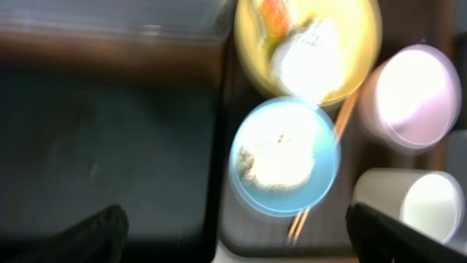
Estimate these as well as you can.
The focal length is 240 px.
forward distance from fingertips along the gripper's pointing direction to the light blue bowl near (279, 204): 0.142 m
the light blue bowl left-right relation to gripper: Right
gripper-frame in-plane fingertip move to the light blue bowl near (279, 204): Right 0.053 m; down 0.127 m
